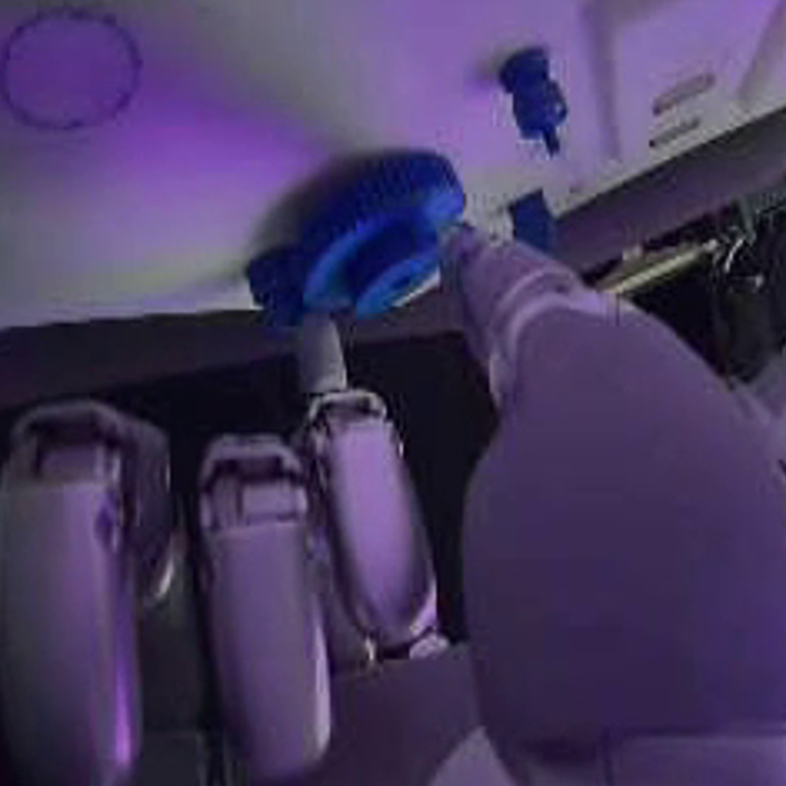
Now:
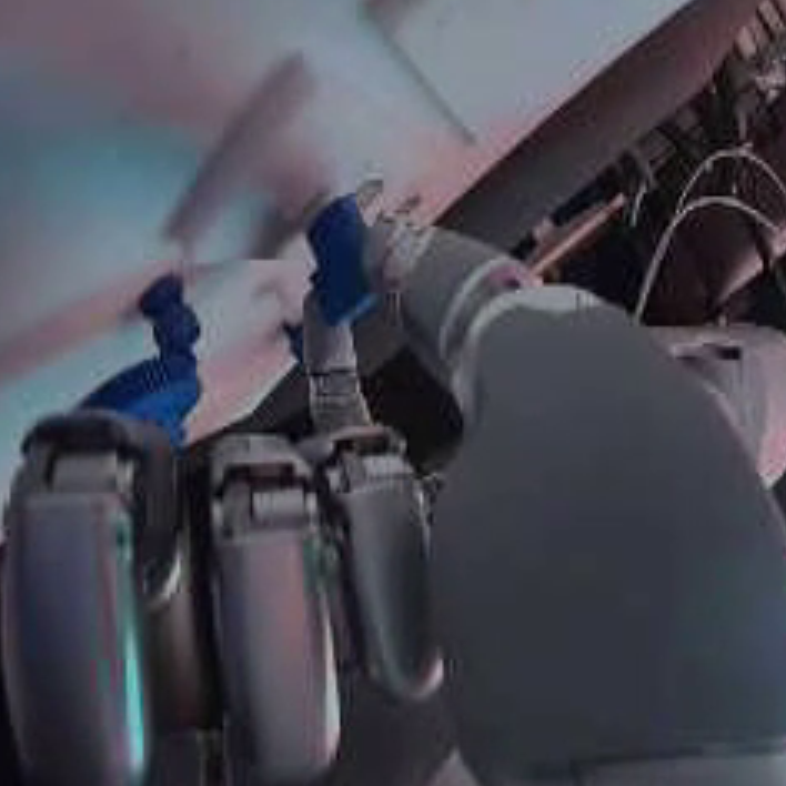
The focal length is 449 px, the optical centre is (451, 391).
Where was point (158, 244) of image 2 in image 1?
[585, 3]
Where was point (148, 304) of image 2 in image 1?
[520, 67]
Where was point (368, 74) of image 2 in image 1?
out of view
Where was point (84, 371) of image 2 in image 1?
[407, 107]
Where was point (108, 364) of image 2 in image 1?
[422, 120]
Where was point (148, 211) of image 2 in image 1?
out of view
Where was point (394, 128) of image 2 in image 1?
[746, 42]
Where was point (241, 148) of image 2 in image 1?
out of view
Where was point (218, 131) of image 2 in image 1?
out of view
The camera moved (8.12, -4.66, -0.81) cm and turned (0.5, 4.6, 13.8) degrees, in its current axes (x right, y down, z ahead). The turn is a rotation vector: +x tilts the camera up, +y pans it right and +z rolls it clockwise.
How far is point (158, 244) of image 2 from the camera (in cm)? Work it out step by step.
In image 1: (585, 3)
Lens distortion: too large to triangulate
Depth by eye ≈ 9.8 cm
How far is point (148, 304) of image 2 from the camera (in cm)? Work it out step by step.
In image 1: (520, 67)
Lens distortion: too large to triangulate
Depth by eye ≈ 11.2 cm
